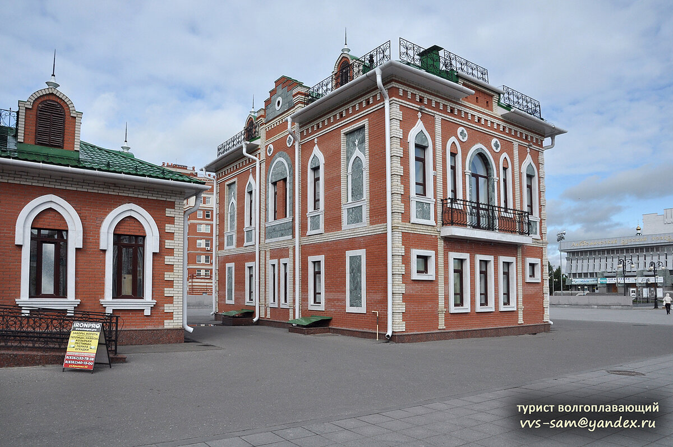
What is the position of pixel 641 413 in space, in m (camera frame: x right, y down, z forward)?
(4.15, 2.58, 7.07)

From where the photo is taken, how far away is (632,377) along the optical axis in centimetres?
995

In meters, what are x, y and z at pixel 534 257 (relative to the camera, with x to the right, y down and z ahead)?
(8.30, 1.41, 21.75)

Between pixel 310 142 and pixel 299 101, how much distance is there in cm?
203

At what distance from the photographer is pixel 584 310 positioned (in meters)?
41.0

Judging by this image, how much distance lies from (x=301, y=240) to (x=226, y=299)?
26.8 ft

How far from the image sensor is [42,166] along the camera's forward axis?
12.9m

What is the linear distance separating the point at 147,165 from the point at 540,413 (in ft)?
41.2

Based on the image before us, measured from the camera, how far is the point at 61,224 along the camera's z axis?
13.4 m

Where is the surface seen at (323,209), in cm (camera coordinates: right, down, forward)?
(-50, -53, 1970)

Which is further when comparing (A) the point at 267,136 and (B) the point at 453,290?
(A) the point at 267,136

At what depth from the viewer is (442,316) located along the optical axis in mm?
17297

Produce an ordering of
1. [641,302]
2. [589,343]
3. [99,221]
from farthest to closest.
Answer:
[641,302], [589,343], [99,221]

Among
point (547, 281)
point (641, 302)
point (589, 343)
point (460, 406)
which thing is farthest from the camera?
point (641, 302)

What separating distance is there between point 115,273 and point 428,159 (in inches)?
409

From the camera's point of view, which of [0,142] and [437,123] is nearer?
[0,142]

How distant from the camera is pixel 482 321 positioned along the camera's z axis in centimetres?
1881

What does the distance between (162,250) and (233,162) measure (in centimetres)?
1290

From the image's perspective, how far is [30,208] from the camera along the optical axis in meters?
13.0

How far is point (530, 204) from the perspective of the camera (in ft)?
72.8

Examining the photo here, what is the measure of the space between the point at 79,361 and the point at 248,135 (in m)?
17.2

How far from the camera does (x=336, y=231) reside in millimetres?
18891
